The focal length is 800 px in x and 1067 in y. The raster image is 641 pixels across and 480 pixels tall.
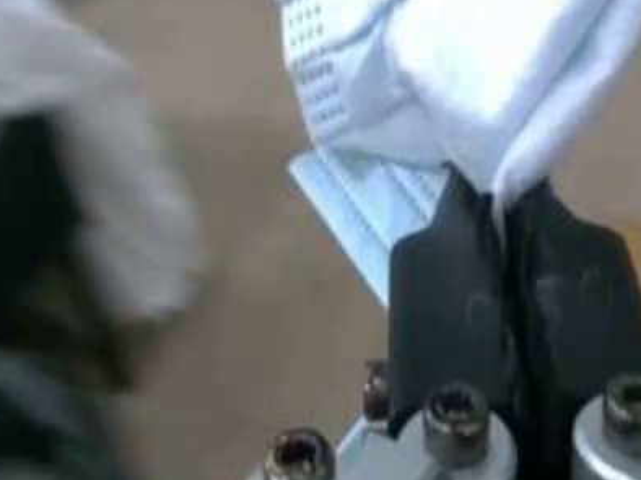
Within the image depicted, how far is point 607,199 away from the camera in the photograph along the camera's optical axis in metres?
1.030

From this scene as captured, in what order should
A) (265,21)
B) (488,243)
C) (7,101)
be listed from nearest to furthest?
(488,243), (7,101), (265,21)

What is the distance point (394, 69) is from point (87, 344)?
3.283ft

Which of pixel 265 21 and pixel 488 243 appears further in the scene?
pixel 265 21

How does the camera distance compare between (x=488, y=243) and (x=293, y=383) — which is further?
(x=293, y=383)

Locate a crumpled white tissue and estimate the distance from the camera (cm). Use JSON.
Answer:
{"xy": [451, 28], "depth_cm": 13.7}

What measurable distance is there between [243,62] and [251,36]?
0.421 ft

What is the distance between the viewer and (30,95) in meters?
0.926

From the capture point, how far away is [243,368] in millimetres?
1061

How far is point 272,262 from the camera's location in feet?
3.991

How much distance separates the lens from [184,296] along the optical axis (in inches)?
45.26

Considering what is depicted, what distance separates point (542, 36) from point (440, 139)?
2.4 cm

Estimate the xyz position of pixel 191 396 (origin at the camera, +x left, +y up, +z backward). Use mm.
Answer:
(161, -151, -1066)

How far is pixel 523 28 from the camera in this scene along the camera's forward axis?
129 mm

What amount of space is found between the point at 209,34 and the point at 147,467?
4.136ft

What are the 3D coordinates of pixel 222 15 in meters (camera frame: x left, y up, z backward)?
(0.252, 0.460, -2.179)

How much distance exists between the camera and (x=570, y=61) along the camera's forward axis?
130mm

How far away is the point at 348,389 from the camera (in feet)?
3.129
